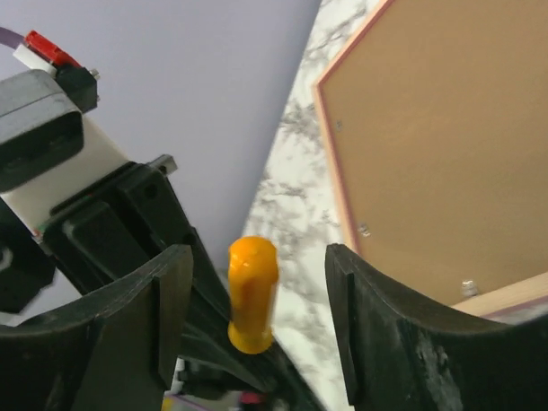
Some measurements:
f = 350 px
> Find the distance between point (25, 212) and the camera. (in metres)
Approximately 0.163 metres.
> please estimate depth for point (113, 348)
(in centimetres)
Approximately 7.6 centimetres.
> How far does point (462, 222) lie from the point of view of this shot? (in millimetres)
Approximately 327 millimetres.
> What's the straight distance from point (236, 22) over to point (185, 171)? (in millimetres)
Approximately 315 millimetres.
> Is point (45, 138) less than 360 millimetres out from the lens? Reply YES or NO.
YES.
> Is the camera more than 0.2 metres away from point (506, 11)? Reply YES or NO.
YES.
